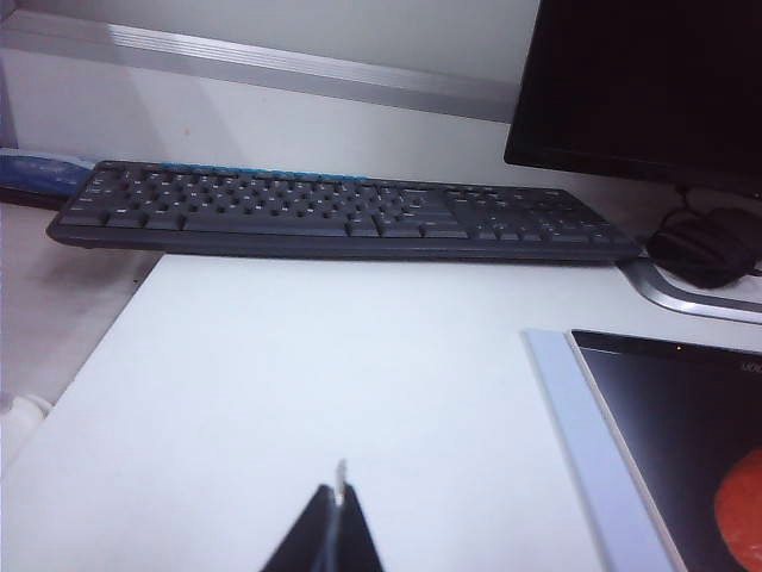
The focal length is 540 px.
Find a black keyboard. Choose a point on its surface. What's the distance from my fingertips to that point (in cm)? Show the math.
Where the fingertips would meet: at (338, 504), depth ≈ 9.5 cm
Black keyboard: at (192, 209), depth ≈ 39.0 cm
Ahead = object depth − fingertip depth = 39.0 − 9.5 = 29.5 cm
Right of the fingertips ≈ -13.4 cm
Down from the fingertips ≈ -9.4 cm
Straight-line distance = √(ahead² + right² + down²) = √(29.5² + (-13.4)² + (-9.4)²) = 33.7 cm
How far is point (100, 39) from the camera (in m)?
0.51
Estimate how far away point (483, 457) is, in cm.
24.8
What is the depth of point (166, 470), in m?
0.22
